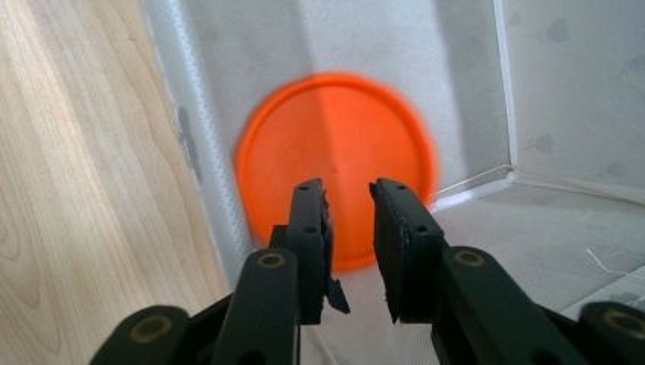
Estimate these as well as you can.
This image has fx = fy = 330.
Query: Report the depth value at the orange disc. Give it in m. Round it.
Result: The camera is 0.27 meters from the orange disc.
